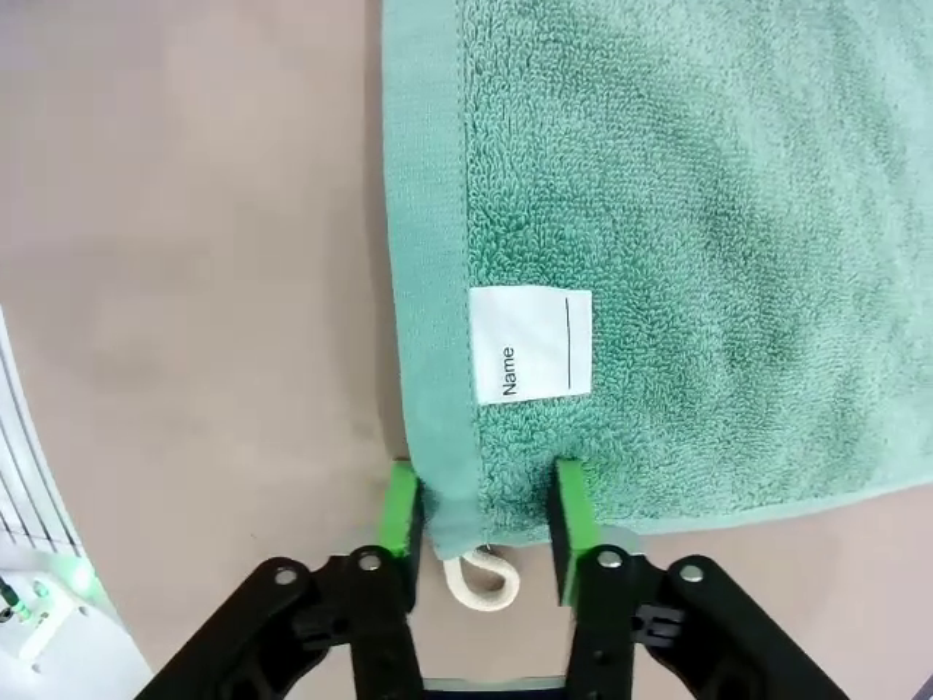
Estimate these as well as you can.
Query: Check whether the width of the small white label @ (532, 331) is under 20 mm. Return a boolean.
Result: False
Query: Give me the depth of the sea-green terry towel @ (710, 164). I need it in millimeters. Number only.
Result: 123
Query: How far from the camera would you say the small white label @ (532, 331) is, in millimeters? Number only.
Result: 137
